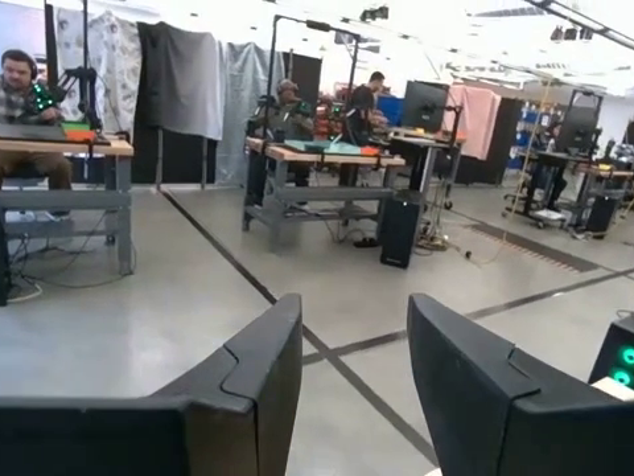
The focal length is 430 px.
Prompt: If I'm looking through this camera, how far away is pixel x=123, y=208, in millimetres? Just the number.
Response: 2829

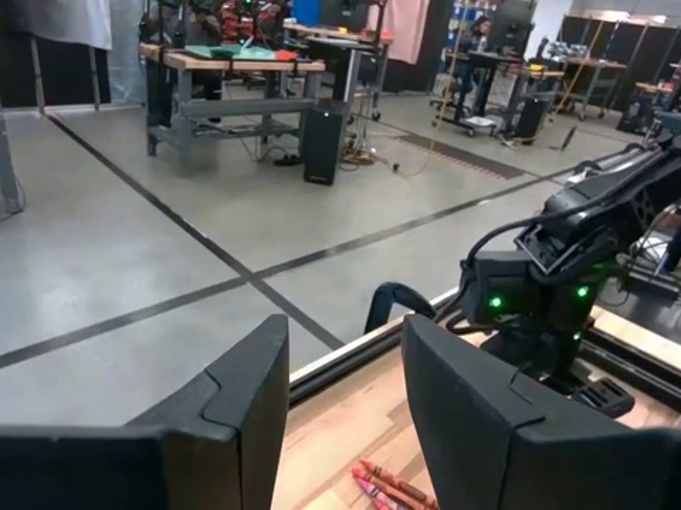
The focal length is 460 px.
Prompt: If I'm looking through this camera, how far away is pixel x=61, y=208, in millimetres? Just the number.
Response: 2754

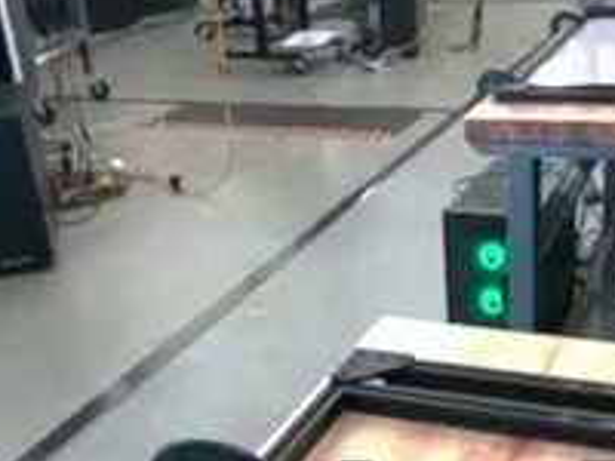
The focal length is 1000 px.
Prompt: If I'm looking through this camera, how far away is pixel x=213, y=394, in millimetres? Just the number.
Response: 2776

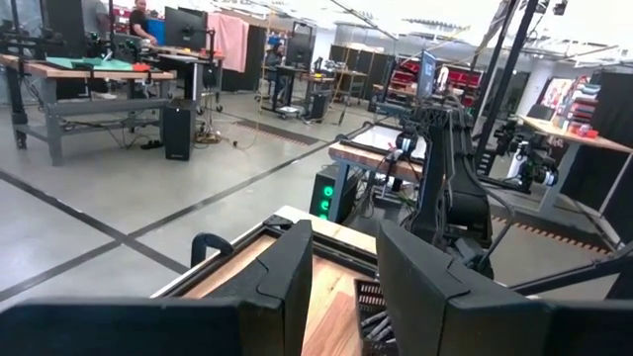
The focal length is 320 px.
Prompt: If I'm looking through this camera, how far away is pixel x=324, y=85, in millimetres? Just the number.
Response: 5839

